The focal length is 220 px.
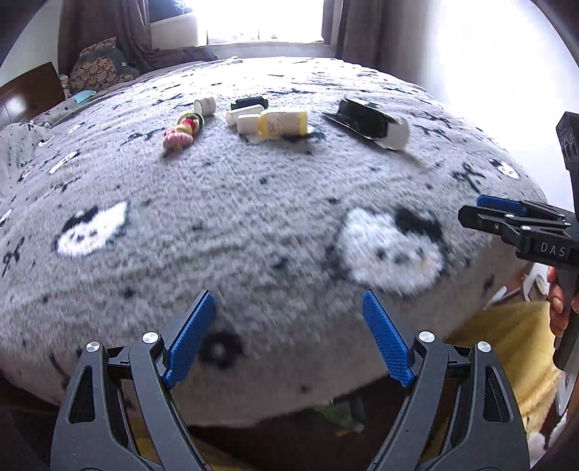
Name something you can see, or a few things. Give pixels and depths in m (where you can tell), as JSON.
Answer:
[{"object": "bright window", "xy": [261, 18]}, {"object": "grey fleece blanket", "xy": [253, 202], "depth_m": 0.163}, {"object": "small white cup", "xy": [205, 106], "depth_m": 0.279}]

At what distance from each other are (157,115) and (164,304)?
0.390m

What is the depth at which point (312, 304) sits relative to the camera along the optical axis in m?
0.120

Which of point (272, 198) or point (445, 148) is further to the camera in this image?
point (445, 148)

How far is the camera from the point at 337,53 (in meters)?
1.307

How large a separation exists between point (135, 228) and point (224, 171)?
0.093m

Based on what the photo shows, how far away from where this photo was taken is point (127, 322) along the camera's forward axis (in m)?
0.102

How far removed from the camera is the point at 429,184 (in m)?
0.189

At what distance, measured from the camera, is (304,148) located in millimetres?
225

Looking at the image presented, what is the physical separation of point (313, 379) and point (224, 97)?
450 mm

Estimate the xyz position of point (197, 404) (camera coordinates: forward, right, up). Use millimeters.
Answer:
(93, -54, -99)

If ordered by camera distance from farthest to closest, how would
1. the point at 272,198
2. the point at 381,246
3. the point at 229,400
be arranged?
the point at 272,198
the point at 381,246
the point at 229,400

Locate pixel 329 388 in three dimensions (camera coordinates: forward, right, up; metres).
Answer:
(0.103, 0.022, -0.088)

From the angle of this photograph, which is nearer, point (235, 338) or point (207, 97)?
point (235, 338)

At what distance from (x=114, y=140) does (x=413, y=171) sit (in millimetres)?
448

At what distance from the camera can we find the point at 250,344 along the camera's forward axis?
110 mm

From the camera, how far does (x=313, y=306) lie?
12.0cm

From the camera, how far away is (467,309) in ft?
0.417
